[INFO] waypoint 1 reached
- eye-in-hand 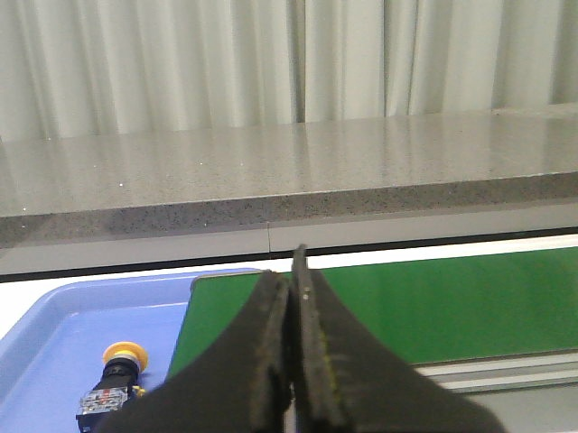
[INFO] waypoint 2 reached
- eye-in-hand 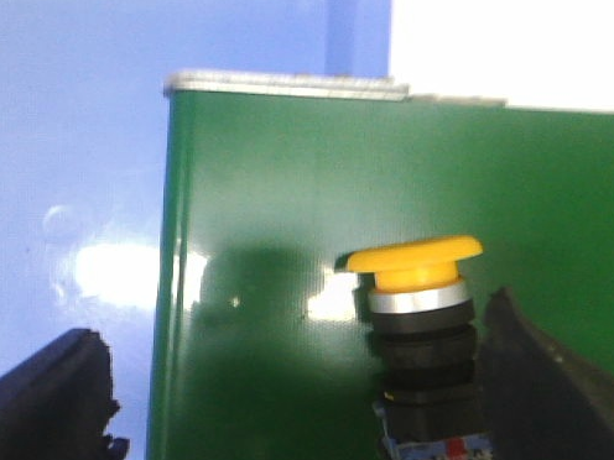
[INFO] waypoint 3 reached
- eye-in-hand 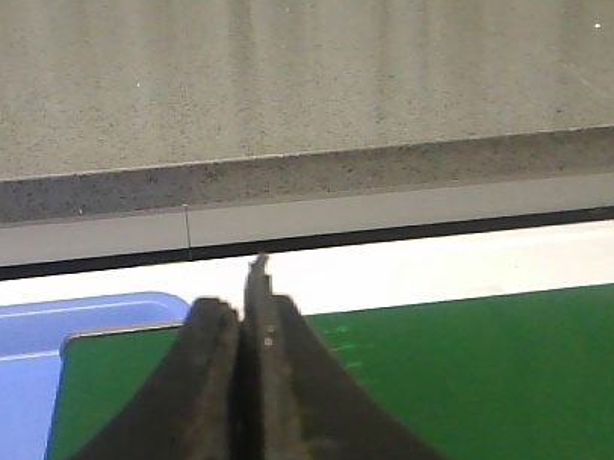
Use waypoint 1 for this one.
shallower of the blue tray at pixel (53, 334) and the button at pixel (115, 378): the button
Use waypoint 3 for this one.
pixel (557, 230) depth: 26.3 inches
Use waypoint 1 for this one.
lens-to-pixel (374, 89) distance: 47.8 inches
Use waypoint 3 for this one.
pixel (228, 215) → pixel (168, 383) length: 21.3 inches
